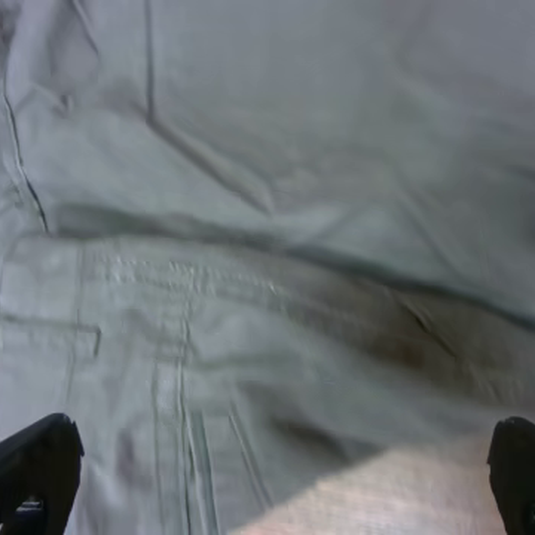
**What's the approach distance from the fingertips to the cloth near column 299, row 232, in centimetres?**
13.1 centimetres.

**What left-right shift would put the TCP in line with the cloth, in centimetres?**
Right: 0.6 centimetres.

